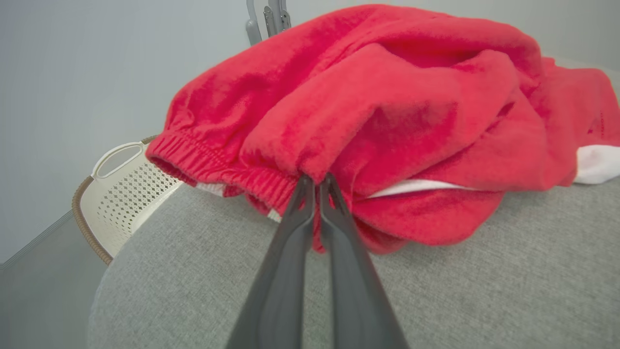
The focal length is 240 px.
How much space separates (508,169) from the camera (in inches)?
4.12

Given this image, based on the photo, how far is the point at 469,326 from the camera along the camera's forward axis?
10.6 centimetres

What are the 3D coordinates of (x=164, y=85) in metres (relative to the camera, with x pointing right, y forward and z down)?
(-0.357, 0.572, -0.200)

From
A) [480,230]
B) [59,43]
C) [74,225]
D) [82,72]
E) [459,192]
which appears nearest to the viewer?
[459,192]

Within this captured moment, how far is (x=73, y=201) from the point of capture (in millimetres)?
428

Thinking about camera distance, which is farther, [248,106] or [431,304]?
[248,106]

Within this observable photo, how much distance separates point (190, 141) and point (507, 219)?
0.19 meters

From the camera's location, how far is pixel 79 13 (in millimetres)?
394

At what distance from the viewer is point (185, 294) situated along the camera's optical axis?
13.8 centimetres

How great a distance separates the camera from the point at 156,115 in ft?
1.92

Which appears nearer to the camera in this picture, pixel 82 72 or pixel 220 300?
pixel 220 300

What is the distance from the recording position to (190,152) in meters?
0.14

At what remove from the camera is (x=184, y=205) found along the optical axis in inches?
7.18

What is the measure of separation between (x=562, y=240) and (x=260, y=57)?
7.62 inches

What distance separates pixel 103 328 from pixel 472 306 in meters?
0.21

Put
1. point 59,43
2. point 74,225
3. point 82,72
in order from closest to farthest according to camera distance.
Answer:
point 59,43 < point 82,72 < point 74,225

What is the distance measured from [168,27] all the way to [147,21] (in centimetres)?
4.6

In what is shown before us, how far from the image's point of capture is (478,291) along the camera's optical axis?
0.374 ft

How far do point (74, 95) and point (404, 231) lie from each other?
0.62 metres

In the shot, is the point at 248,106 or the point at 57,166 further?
the point at 57,166

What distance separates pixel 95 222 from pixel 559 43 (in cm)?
99.7

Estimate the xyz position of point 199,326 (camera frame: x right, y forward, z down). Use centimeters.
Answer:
(-6.1, 12.6, 8.8)

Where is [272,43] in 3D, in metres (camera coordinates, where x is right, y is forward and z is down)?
(-0.021, 0.132, -0.070)
